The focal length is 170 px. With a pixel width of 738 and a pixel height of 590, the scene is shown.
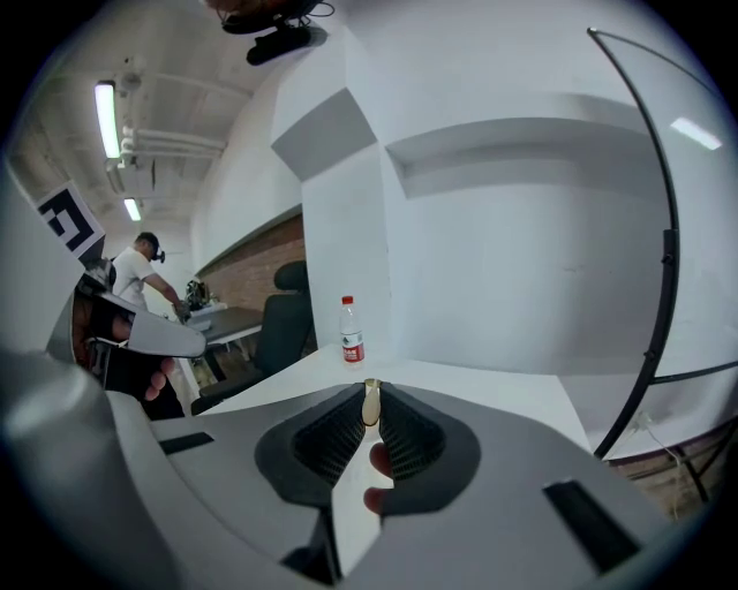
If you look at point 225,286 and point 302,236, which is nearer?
point 302,236

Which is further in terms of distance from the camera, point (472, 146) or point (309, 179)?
point (309, 179)

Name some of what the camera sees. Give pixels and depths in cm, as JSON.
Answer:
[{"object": "bottle", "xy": [352, 331], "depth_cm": 45.7}]

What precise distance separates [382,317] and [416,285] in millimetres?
208

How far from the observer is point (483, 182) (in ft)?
1.549

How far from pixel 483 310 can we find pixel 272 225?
1.269 meters

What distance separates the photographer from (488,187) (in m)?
0.468

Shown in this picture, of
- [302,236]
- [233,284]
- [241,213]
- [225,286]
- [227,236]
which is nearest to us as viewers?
[302,236]

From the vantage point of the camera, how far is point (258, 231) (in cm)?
109.3

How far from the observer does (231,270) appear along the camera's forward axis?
1712 mm

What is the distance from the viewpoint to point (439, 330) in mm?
640

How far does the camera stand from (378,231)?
0.513 m

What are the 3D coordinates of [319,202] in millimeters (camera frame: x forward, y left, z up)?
(622, 201, 361)

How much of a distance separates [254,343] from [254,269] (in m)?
0.960

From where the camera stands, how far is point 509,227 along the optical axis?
46.2 cm

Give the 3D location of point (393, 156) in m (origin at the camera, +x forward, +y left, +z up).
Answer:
(0.530, -0.081, 0.500)

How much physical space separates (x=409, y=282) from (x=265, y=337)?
89.2 cm

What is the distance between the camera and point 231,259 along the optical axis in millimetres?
1666
